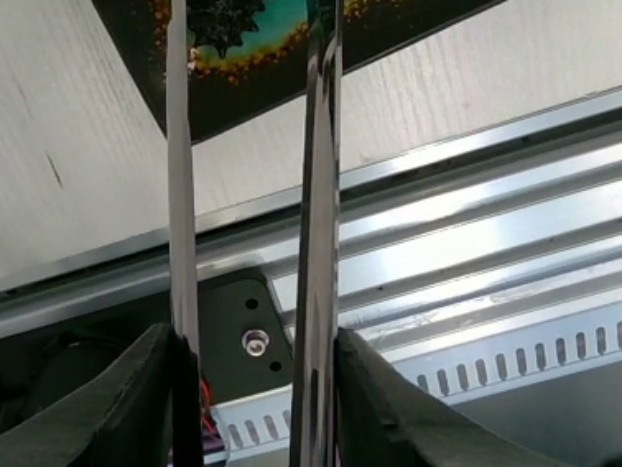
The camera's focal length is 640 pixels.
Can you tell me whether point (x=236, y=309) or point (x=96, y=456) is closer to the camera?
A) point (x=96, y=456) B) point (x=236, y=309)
A
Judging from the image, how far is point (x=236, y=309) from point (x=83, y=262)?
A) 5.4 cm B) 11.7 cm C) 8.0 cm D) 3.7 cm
C
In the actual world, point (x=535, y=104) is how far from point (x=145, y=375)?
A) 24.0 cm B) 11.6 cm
A
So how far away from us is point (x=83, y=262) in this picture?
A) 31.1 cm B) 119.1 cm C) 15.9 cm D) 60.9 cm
A
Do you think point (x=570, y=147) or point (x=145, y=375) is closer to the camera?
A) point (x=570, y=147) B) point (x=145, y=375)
B
